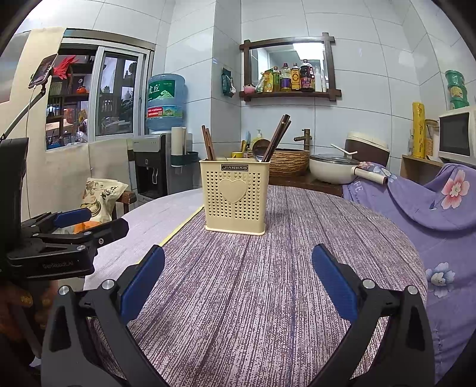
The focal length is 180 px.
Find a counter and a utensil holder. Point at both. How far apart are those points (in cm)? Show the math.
Counter: pixel (267, 282), depth ~ 24.2 cm
Utensil holder: pixel (234, 196), depth ~ 36.7 cm
Difference across the image ~ 13.3 cm
Depth difference = 36.7 - 24.2 = 12.5 cm
Distance = sqrt(difference across the image**2 + depth difference**2) = sqrt(13.3**2 + 12.5**2) = 18.3 cm
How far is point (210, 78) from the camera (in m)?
1.017
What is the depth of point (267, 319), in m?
0.177
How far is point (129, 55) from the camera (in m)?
0.904
